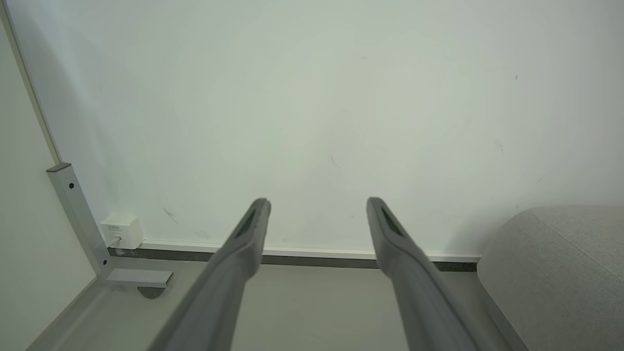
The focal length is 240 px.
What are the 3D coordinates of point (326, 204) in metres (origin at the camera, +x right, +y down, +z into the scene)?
(0.041, 0.055, 0.682)

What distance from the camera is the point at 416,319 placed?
0.06 m

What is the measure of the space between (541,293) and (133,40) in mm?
1001

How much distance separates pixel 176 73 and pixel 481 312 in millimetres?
998

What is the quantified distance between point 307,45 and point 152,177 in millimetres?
531

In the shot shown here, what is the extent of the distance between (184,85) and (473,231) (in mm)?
896

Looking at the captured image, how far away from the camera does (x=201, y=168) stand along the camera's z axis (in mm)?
635

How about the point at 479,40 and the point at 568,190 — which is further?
the point at 568,190

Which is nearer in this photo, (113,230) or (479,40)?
(479,40)

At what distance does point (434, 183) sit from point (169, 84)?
2.340ft

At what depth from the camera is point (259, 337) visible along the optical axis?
57.3 cm

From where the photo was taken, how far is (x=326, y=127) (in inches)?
23.08

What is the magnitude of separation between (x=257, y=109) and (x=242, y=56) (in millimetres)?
115

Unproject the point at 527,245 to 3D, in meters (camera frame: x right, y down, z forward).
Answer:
(0.466, 0.131, 0.496)

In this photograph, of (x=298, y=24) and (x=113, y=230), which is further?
(x=113, y=230)

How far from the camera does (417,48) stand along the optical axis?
1.668 ft

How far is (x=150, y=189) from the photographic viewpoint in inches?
26.15

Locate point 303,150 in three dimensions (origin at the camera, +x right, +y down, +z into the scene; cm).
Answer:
(-2.1, -9.0, 61.2)

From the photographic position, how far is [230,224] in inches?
28.02

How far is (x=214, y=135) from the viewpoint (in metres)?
0.60

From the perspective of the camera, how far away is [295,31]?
49.8cm
